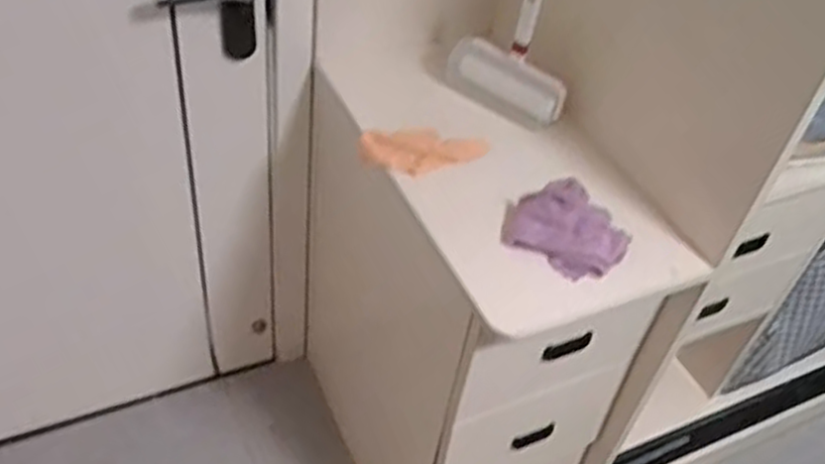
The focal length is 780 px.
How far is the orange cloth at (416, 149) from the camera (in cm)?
108.4
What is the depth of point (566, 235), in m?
0.955
